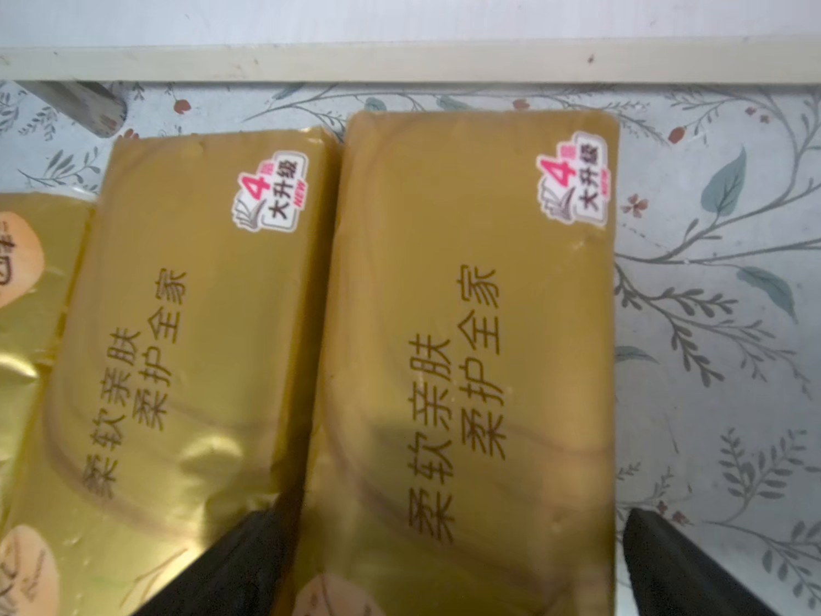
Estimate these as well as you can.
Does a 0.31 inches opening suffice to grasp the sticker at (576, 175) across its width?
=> no
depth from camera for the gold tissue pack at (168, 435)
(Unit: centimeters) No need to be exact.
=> Roughly 10 centimeters.
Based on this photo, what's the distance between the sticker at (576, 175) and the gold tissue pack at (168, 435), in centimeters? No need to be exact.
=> Looks like 12 centimeters.
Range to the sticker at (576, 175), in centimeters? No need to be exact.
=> I'd say 10 centimeters.
